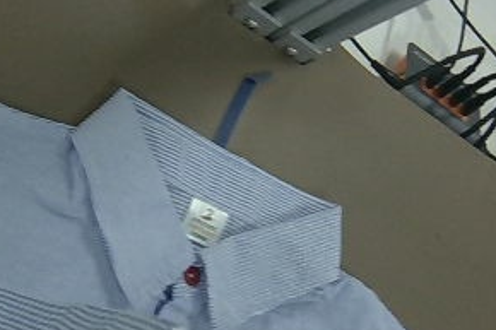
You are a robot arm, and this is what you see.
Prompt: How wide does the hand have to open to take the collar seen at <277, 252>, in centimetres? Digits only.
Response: 10.8

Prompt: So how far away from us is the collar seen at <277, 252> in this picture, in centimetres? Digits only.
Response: 49.2

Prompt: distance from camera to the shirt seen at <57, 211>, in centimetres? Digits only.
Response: 43.7

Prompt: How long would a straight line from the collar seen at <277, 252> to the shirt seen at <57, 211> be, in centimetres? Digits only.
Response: 14.0

